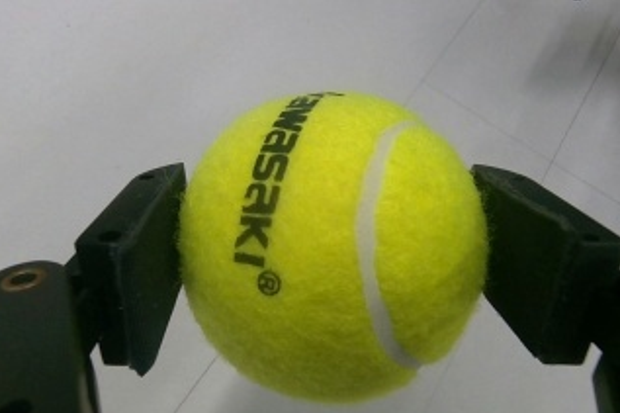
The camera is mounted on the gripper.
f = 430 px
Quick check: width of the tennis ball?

66 millimetres

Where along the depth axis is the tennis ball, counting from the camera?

76 millimetres

